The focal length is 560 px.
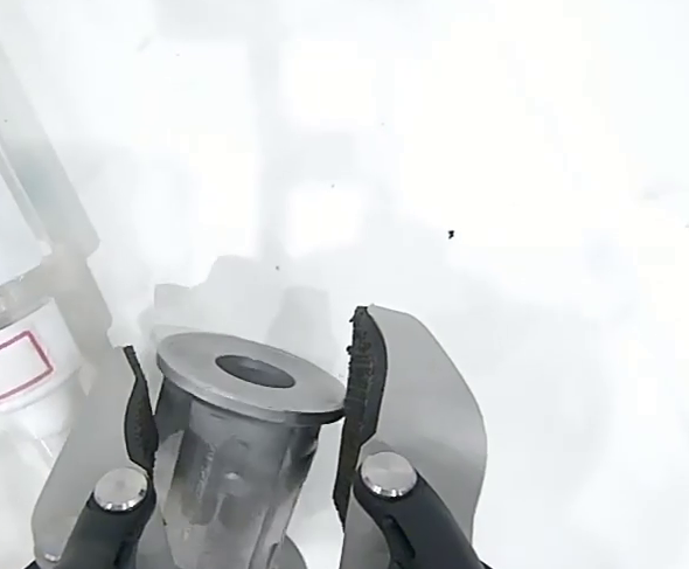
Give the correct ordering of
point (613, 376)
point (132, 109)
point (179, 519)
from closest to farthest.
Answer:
point (179, 519) → point (132, 109) → point (613, 376)

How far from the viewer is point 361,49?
12.9 centimetres

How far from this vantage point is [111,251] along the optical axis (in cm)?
13.8

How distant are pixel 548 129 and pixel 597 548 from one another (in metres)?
0.133

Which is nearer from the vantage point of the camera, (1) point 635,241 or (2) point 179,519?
(2) point 179,519

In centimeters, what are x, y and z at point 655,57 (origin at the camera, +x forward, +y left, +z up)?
(13.3, -7.0, 5.1)

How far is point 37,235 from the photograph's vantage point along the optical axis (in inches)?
4.75

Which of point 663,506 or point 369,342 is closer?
point 369,342

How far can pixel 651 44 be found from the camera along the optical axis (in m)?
0.132

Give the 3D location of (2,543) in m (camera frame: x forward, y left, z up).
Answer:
(0.163, 0.110, -0.083)

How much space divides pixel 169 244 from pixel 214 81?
0.131 feet

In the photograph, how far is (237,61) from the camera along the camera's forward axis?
0.128 meters

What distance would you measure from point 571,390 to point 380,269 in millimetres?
66

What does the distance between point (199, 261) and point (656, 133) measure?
0.379ft

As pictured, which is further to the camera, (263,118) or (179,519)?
(263,118)

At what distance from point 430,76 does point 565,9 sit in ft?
0.108

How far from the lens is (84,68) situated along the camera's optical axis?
12.6cm

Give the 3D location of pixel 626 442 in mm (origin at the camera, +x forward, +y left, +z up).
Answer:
(164, -82, -47)

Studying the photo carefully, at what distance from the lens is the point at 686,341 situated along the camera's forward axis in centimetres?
15.5

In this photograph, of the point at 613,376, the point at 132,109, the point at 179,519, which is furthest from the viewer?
the point at 613,376

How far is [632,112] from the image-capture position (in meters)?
0.136

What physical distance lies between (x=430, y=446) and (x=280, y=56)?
0.090m

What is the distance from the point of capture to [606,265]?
0.147 metres
